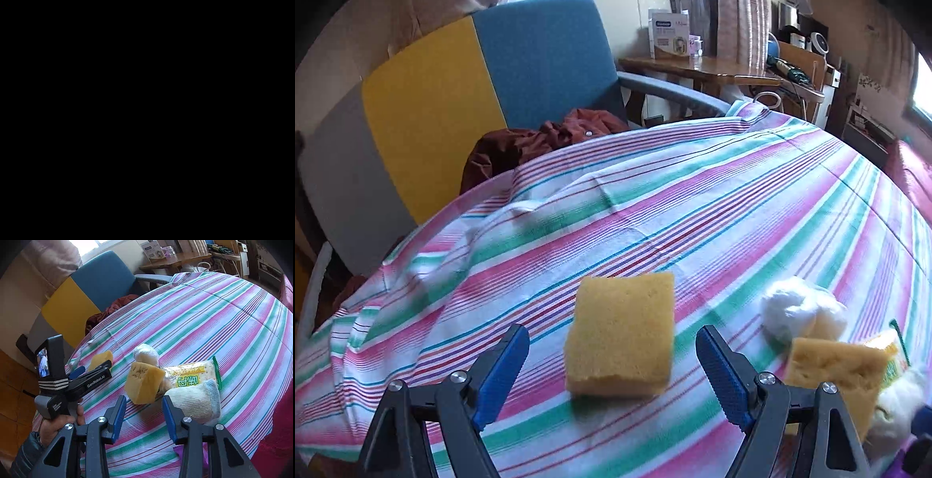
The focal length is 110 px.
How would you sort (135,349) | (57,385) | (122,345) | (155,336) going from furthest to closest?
(122,345) > (155,336) > (135,349) > (57,385)

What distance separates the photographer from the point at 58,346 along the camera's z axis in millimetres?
124

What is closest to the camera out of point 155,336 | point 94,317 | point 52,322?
point 155,336

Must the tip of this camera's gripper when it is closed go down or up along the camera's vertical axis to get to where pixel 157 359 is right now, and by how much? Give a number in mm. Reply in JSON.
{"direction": "up", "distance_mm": 51}

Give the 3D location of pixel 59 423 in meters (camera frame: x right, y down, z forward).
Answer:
(-0.112, 0.073, 0.103)

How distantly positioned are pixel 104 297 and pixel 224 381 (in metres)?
0.852

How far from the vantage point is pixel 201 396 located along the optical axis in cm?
11.9

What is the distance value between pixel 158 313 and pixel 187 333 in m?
0.121

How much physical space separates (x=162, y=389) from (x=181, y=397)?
48mm

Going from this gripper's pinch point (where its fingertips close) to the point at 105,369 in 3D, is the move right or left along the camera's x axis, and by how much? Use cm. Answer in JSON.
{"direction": "left", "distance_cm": 6.4}

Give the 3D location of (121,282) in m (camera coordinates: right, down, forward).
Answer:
(-0.163, -0.623, 0.636)

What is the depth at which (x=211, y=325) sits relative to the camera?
0.668ft

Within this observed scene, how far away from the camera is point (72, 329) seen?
0.719 meters

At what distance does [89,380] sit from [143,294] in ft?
2.735

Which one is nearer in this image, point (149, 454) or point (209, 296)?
point (149, 454)

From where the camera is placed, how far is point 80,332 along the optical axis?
2.497 feet

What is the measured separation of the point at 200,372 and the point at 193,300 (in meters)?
0.236

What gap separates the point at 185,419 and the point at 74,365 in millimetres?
394

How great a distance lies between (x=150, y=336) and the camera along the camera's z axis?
0.877 ft

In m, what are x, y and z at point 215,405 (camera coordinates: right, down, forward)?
(0.087, 0.045, 0.111)

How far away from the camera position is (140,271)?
82.2 centimetres

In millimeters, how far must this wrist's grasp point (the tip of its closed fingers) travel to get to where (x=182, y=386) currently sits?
64

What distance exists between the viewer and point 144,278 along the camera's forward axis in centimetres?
58.5

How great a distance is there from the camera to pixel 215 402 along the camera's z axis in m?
0.112

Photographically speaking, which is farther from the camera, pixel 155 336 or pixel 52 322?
pixel 52 322

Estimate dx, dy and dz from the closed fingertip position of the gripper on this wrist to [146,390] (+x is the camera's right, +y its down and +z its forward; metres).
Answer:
(0.003, -0.004, 0.032)

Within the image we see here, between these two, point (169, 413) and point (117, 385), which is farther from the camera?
point (117, 385)
